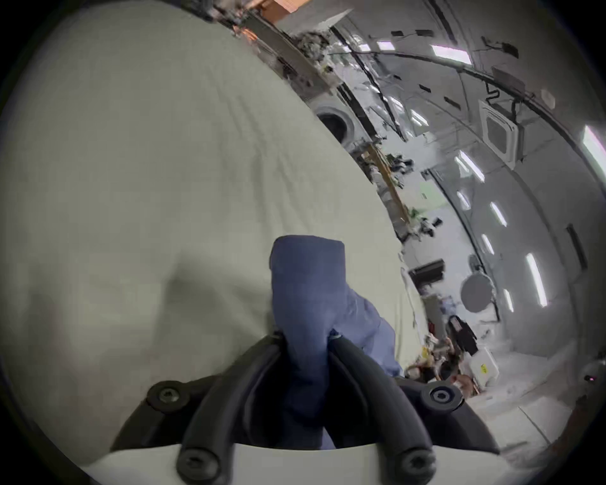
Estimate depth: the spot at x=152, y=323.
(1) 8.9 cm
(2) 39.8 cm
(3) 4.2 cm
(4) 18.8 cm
(1) 8.9 cm
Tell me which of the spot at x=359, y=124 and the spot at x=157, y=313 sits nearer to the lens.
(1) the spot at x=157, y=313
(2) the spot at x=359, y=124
(1) the spot at x=157, y=313
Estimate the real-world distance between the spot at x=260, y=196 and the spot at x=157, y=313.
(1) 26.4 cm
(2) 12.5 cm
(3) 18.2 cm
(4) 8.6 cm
(3) 18.2 cm
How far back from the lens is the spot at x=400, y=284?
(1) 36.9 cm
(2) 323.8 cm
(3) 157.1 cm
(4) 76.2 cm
(4) 76.2 cm
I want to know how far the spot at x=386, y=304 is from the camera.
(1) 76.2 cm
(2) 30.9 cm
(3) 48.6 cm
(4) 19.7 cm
(3) 48.6 cm
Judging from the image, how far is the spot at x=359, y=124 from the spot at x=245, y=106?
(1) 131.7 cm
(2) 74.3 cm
(1) 131.7 cm
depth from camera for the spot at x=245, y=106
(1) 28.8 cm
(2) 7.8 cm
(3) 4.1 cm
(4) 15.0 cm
(1) 28.8 cm
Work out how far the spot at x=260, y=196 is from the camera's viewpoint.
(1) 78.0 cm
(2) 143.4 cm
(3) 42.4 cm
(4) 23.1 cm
(4) 23.1 cm
